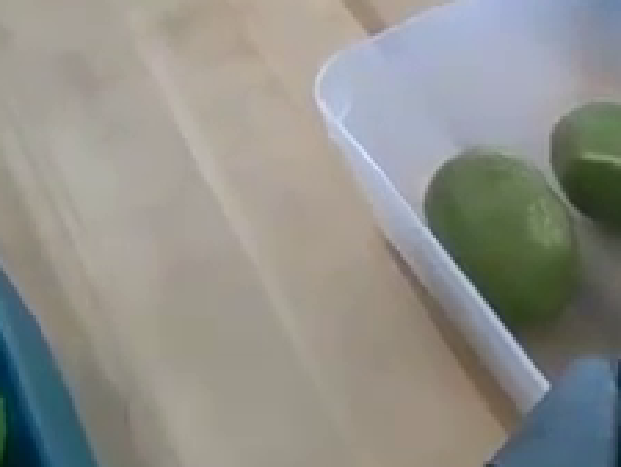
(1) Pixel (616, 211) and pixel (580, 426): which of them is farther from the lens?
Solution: Pixel (616, 211).
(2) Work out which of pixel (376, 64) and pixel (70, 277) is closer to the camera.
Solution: Pixel (376, 64).
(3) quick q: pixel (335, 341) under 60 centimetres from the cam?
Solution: Yes.
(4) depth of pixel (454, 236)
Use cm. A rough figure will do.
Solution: 28 centimetres.
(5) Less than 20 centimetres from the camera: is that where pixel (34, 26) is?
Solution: No.
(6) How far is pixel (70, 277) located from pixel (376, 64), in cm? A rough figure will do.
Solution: 14 centimetres.
